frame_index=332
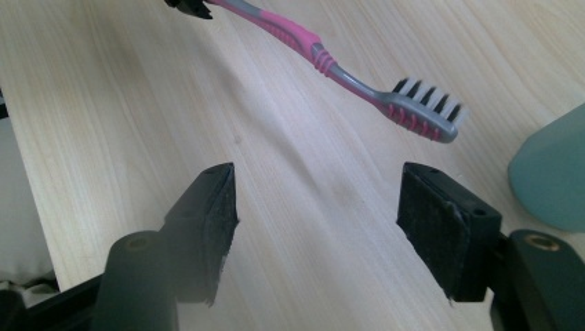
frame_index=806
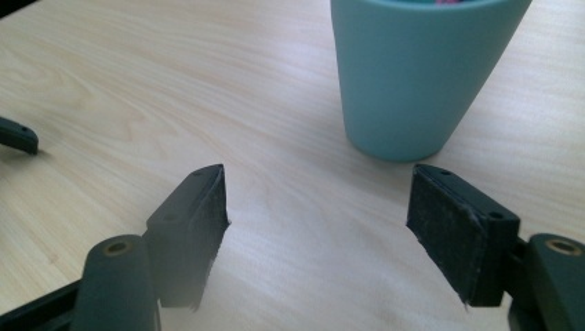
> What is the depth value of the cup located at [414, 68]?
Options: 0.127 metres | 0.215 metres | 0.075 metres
0.127 metres
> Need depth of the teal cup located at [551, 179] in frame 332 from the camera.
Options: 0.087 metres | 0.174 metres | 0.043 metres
0.174 metres
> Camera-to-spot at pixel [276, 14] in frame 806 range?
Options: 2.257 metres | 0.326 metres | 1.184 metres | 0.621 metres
0.326 metres
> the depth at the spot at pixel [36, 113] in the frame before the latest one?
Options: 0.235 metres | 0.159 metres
0.235 metres
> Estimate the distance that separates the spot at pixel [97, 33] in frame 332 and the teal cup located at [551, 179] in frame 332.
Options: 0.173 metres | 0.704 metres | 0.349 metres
0.349 metres
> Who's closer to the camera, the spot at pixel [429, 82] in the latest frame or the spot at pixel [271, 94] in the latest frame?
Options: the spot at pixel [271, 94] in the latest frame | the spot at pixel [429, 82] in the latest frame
the spot at pixel [429, 82] in the latest frame
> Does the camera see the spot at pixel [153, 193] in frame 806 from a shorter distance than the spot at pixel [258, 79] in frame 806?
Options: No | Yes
Yes
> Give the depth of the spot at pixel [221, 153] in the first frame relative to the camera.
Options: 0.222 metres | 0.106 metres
0.222 metres
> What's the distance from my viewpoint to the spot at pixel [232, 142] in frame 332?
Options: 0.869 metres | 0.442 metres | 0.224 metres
0.224 metres
